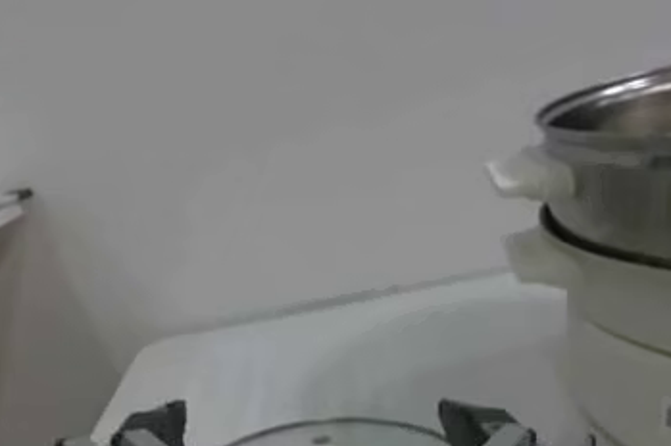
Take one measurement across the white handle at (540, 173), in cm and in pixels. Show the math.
Real span ≈ 4.5 cm
Endpoints: (493, 183), (570, 167)
Span in pixels = √((570 - 493)² + (183 - 167)²) = 79 px
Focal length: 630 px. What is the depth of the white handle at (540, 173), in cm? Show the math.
Distance = focal length · real span / span in pixels = 630 · 4.5 / 79 = 35.9 cm
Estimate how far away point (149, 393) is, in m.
0.661
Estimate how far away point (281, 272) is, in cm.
76.4
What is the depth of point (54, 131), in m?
0.720
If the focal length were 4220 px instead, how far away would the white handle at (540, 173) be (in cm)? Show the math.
Distance = focal length · real span / span in pixels = 4220 · 4.5 / 79 = 240.4 cm
